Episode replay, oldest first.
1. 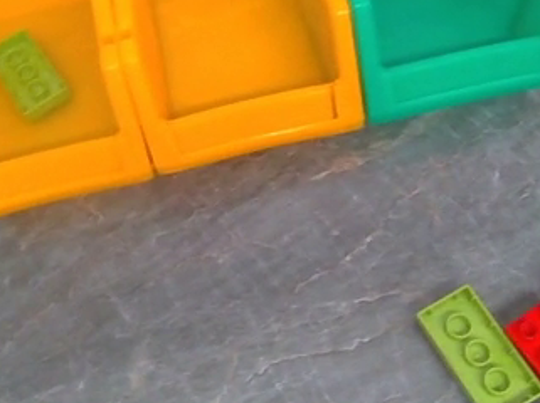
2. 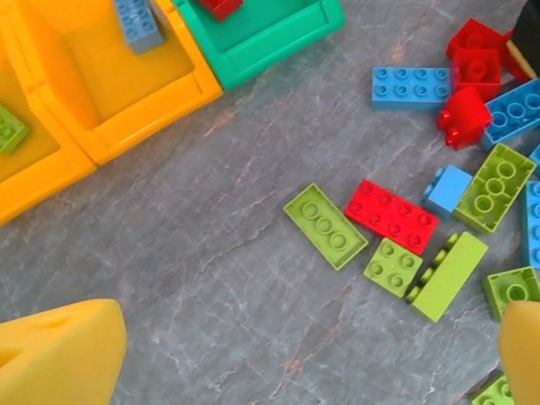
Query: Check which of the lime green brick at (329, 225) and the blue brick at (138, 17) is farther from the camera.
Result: The blue brick
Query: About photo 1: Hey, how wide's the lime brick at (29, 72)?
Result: Approx. 3.3 cm
